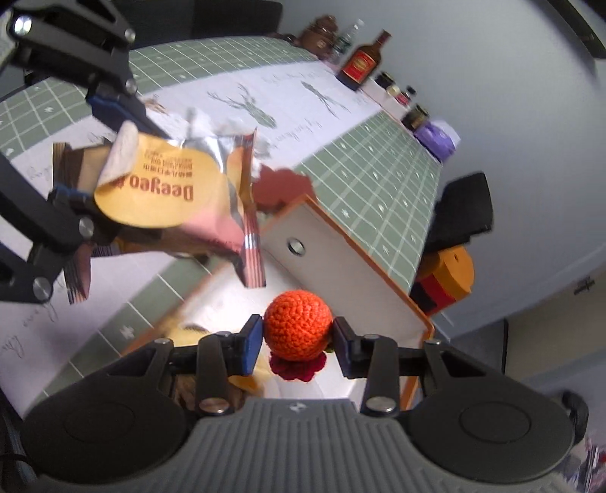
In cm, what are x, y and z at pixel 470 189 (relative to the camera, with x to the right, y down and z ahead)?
(51.8, -19.7, 72.7)

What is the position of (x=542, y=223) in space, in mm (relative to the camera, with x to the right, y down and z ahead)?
(1032, -135, 866)

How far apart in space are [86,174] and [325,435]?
0.134 meters

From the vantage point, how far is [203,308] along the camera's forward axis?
0.299 m

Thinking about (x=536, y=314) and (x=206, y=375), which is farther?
(x=536, y=314)

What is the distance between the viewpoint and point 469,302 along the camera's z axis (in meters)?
1.290

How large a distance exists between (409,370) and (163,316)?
0.259m

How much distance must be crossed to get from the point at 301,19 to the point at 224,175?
3.890 feet

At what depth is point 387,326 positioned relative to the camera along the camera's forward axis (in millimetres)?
333

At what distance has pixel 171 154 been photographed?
115 mm

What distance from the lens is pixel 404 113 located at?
88.5 cm

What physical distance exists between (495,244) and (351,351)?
1.280 m

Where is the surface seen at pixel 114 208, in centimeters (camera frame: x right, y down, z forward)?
(-6.8, -1.7, 8.8)

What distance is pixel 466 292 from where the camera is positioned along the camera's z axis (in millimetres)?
929

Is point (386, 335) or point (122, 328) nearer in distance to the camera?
point (122, 328)

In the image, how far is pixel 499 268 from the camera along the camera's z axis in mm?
1097

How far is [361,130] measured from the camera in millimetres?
705

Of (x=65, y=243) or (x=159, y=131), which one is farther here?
(x=159, y=131)

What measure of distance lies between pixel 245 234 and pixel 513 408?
0.408 feet

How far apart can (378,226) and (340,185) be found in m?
0.107

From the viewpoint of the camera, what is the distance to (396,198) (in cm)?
60.7

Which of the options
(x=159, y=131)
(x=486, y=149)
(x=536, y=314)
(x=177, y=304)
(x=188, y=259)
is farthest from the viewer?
(x=536, y=314)

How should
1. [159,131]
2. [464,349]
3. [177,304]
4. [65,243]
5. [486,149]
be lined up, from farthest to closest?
1. [464,349]
2. [486,149]
3. [177,304]
4. [159,131]
5. [65,243]
